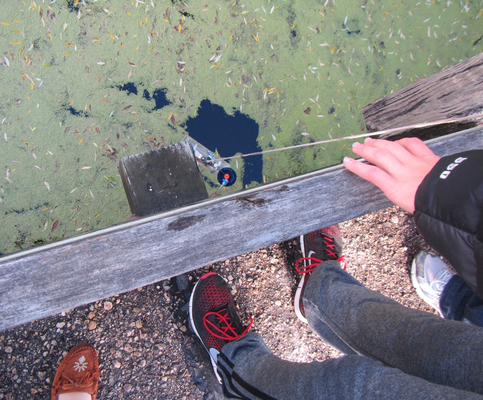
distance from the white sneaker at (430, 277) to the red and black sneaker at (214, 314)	20.3 inches
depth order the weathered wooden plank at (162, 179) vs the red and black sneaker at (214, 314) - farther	The red and black sneaker
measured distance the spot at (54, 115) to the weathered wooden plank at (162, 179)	16.8 inches
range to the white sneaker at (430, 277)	33.0 inches
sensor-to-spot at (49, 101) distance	34.1 inches
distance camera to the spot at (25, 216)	33.6 inches
